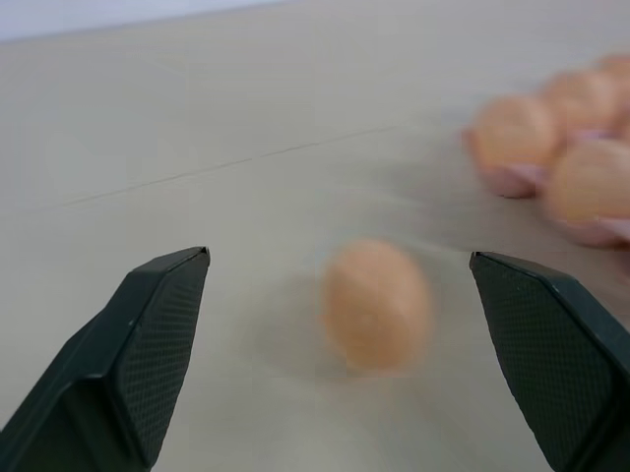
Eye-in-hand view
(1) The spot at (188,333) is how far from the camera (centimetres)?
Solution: 8.6 centimetres
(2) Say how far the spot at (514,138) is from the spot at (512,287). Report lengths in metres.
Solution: 0.145 metres
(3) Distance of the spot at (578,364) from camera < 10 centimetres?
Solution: Yep
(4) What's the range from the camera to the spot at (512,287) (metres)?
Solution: 0.082 metres
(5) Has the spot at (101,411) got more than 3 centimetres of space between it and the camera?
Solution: Yep
